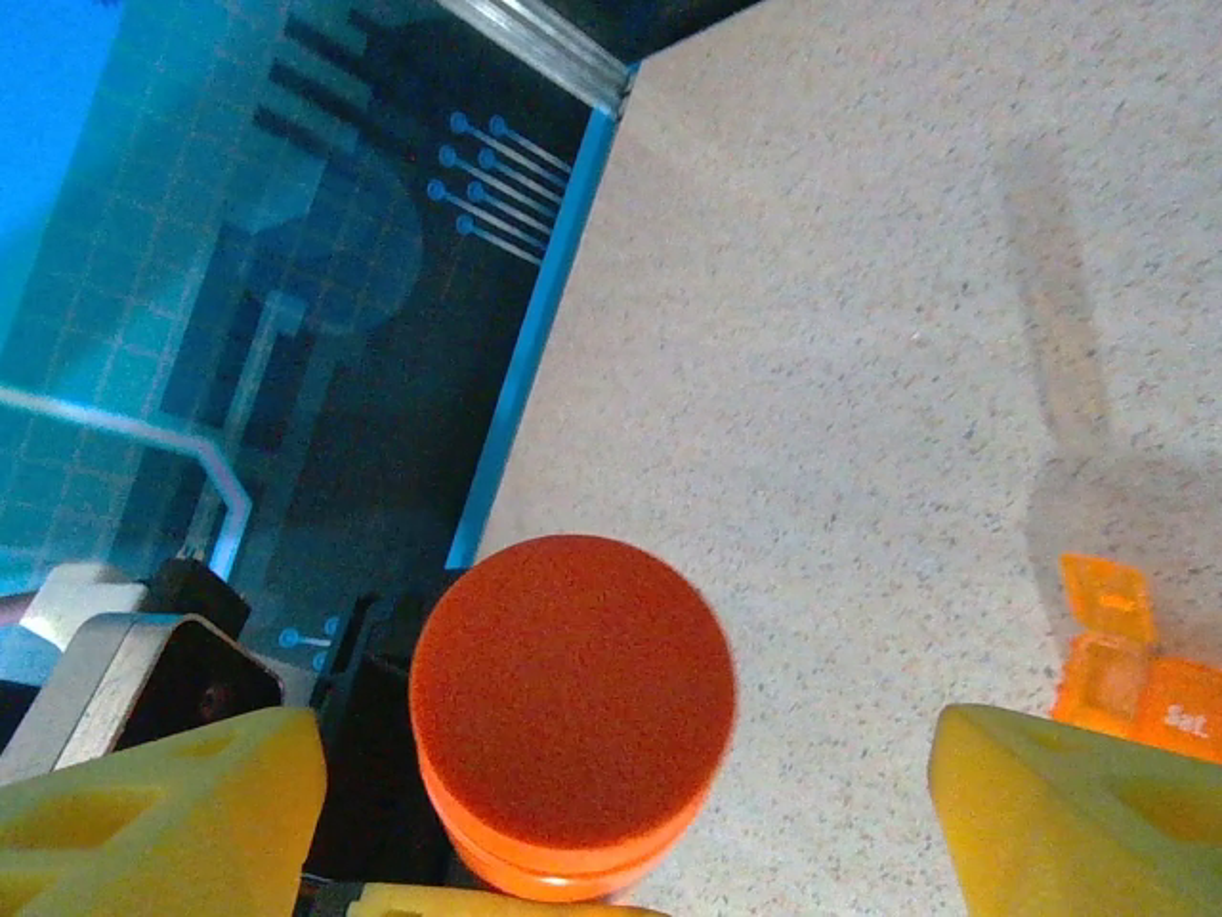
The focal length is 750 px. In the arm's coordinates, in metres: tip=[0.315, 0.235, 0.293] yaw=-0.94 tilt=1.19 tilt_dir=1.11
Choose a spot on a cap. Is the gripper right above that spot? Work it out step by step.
Cap: pixel (573, 698)
Going straight down, the gripper lands at: (722, 756)
Offset right in the picture ≈ -0.016 m
Offset up in the picture ≈ 0.009 m
Picture right, in the arm's axes = (cos(yaw), sin(yaw)) = (cos(-0.94), sin(-0.94)) = (0.590, -0.808)
Picture up, in the arm's axes = (-sin(yaw), cos(yaw)) = (0.808, 0.590)
Move = offset right · picture right + offset up · picture up = -0.016 · (0.590, -0.808) + 0.009 · (0.808, 0.590) = (-0.002, 0.018) m
New position = tip + move = (0.315, 0.235) + (-0.002, 0.018) = (0.313, 0.253) m
Length of the move = √((-0.002)² + 0.018²) = 0.018 m
Lined up (within 0.02 m)? 0.018 < 0.02, so yes
